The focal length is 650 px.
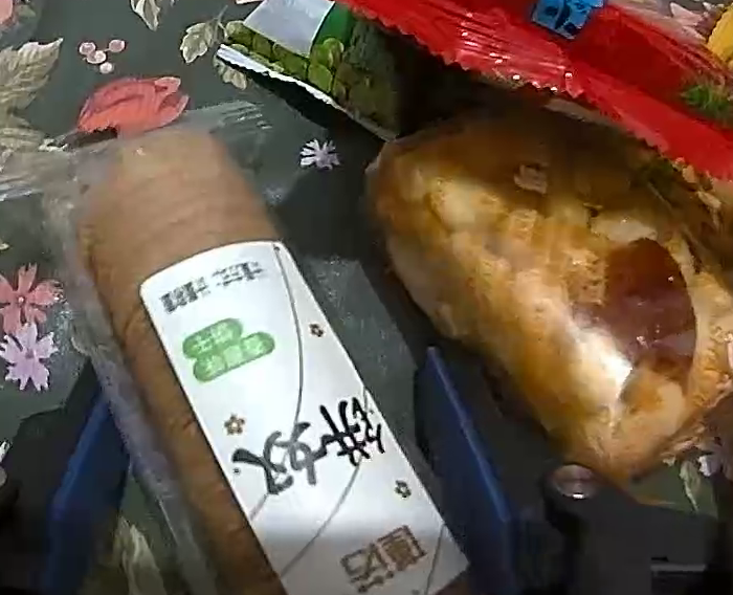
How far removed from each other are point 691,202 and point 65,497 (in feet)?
0.388

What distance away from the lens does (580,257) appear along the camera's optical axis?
106mm

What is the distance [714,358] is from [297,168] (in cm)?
9.7

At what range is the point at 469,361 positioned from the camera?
106 millimetres

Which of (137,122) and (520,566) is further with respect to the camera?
(137,122)

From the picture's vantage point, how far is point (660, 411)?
0.314 feet

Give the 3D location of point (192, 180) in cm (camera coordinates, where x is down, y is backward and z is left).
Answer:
(-1.9, -10.2, 2.9)

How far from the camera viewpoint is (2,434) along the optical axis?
111mm

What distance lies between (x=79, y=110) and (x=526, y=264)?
4.55 inches

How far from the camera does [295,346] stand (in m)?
0.092

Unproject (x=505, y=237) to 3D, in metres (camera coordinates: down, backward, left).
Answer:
(-0.010, -0.107, -0.023)

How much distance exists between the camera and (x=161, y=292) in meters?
0.092

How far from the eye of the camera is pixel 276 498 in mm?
81

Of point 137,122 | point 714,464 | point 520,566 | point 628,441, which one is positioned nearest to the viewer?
point 520,566

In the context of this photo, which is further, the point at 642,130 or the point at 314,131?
the point at 314,131

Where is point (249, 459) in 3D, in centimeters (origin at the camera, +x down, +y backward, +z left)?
(2.2, -8.3, 1.5)

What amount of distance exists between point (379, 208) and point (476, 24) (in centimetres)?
3.9

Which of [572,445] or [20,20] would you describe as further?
[20,20]

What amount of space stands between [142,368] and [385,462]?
38 millimetres

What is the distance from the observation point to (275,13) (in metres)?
0.155

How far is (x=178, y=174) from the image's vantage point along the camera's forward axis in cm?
10.2

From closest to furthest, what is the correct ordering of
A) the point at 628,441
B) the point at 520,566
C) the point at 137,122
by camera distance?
the point at 520,566 < the point at 628,441 < the point at 137,122

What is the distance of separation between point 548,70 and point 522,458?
5.7 cm
